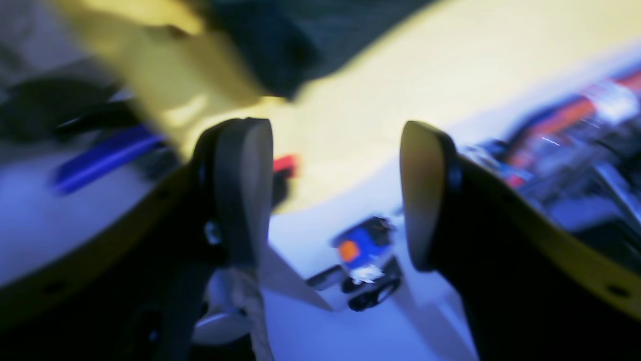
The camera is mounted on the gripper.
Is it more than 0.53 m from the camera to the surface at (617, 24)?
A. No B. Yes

A. No

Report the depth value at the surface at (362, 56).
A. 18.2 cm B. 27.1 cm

A. 18.2 cm

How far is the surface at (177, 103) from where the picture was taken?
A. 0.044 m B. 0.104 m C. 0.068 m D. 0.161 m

D. 0.161 m

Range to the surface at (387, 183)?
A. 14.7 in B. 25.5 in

A. 14.7 in

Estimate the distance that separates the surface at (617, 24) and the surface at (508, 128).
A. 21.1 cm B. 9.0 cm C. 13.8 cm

C. 13.8 cm

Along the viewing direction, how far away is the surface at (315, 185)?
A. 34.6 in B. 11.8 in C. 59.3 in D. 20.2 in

B. 11.8 in

